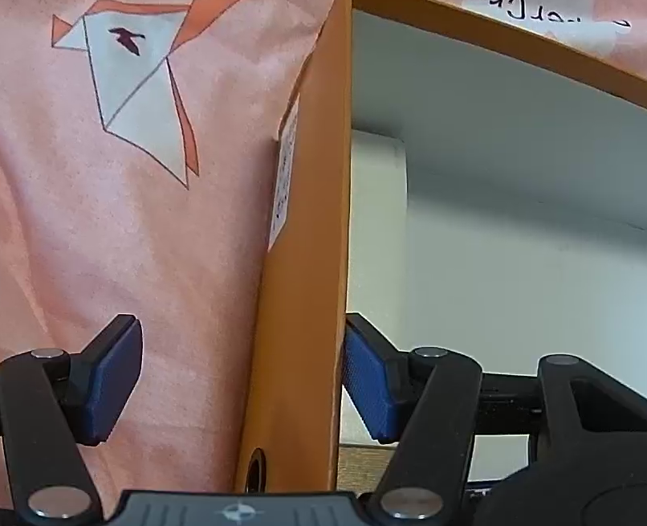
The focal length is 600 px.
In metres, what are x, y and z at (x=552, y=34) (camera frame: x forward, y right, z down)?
(0.377, 0.165, -0.153)

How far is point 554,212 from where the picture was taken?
352 millimetres

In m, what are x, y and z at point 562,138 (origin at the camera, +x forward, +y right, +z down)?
(0.295, 0.128, -0.062)

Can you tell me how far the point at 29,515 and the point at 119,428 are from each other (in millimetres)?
167

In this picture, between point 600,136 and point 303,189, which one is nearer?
point 303,189

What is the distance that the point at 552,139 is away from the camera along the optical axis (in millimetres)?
295

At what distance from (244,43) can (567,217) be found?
0.726 feet

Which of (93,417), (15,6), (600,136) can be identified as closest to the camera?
(93,417)

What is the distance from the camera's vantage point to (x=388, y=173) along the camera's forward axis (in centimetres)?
28.9

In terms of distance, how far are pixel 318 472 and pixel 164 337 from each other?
116 mm

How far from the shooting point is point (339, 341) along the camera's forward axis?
138 millimetres

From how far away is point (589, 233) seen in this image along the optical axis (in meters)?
0.356

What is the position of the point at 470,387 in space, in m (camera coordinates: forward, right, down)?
(0.097, 0.025, 0.021)

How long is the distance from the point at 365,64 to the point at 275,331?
12.8cm

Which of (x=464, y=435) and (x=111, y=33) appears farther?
(x=111, y=33)

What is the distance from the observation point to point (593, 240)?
1.166 feet

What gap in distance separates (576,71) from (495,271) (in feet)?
0.385

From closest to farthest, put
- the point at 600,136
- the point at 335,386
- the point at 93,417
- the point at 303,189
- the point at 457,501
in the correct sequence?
the point at 457,501 < the point at 93,417 < the point at 335,386 < the point at 303,189 < the point at 600,136

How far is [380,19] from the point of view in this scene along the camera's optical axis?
23.1 centimetres

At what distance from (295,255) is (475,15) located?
127mm

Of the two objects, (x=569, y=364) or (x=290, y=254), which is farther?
(x=290, y=254)

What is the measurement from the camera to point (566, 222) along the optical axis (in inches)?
13.87

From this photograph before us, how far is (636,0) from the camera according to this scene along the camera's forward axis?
1.397ft
